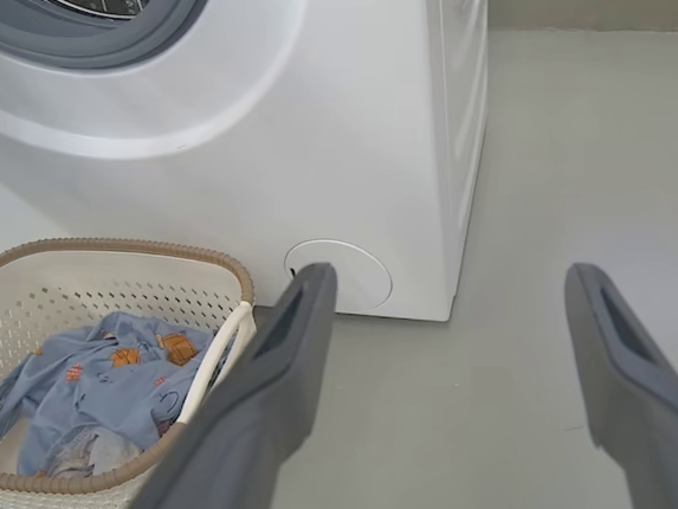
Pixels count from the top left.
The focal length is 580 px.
What's the z-distance of the spot at (352, 104) from the camera? Answer in cm.
Answer: 41.4
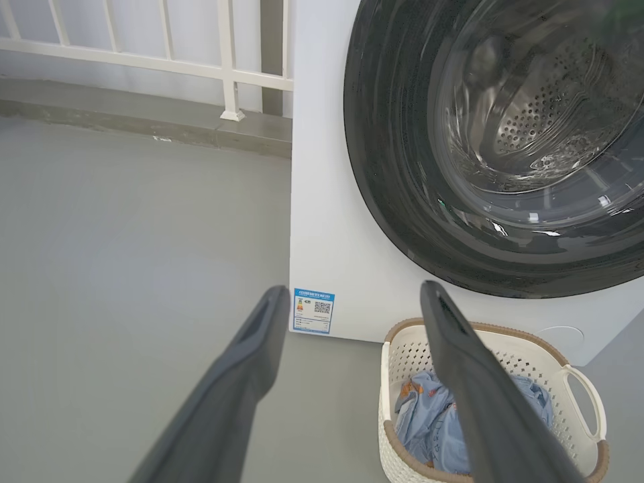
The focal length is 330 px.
What's the z-distance of the white railing @ (224, 61) from the camera? Answer in cm.
Answer: 94.4
